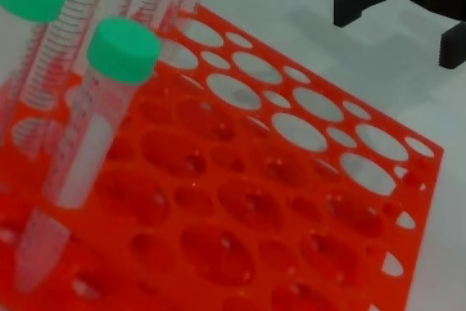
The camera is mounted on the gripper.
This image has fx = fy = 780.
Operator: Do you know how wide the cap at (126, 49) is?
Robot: 0.8 in
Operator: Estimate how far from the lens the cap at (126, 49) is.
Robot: 9.0 in
